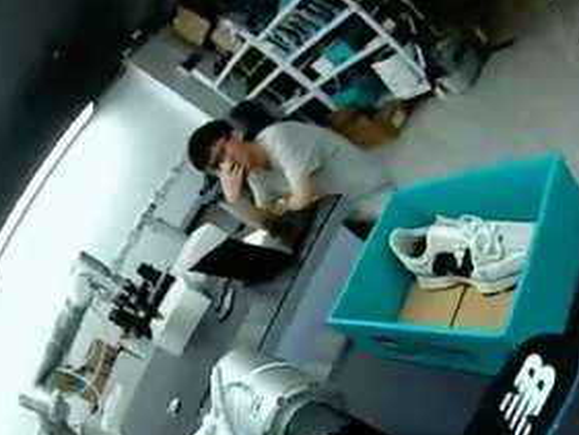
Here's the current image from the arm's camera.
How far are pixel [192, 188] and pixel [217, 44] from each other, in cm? 164.8cm
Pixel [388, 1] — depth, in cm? 312.4cm
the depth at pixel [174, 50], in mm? 4931mm
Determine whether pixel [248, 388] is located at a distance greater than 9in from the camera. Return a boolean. True
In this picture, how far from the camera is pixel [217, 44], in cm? 460.3cm
